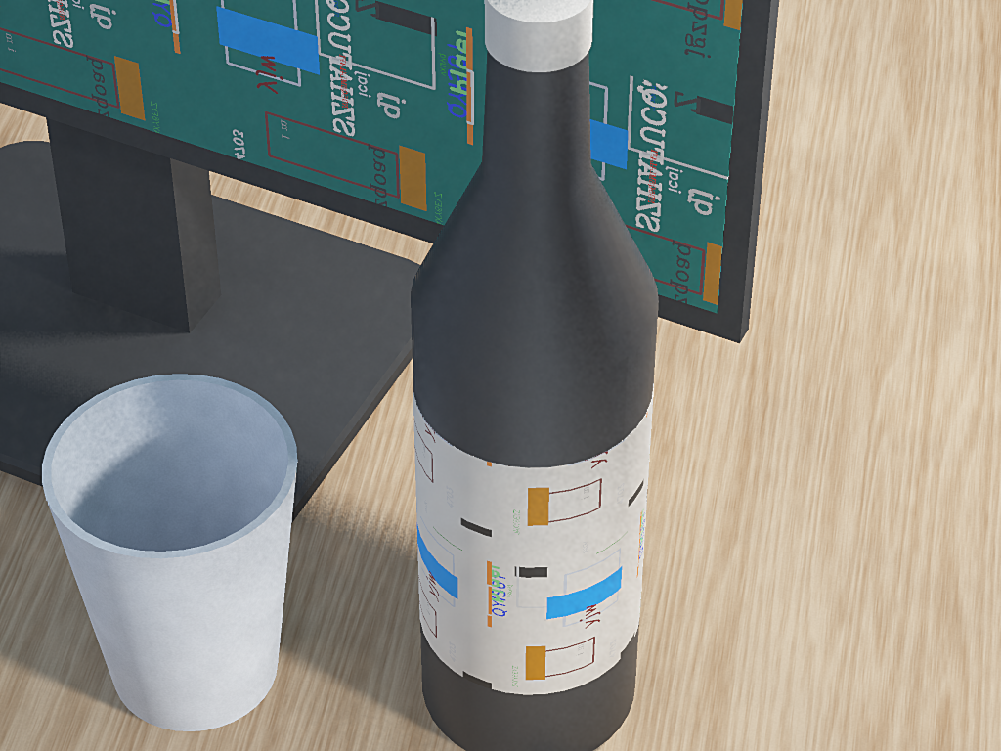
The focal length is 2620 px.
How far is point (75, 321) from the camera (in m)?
1.05
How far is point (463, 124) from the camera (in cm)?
88.8
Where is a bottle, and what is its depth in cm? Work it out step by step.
Pixel: (533, 415)
Edges: (413, 375), (653, 375)
Size in the image = 653 − 413 = 240 px
Actual size ≈ 7.4 cm
Depth = focal length × actual size / size in the image = 2620 × 7.4 / 240 = 80.8 cm
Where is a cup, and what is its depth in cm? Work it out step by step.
Pixel: (178, 495)
Edges: (137, 379), (256, 705)
Size in the image = √((256 − 137)² + (705 − 379)²) = 347 px
Actual size ≈ 12.4 cm
Depth = focal length × actual size / size in the image = 2620 × 12.4 / 347 = 93.6 cm
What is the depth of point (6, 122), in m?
1.16
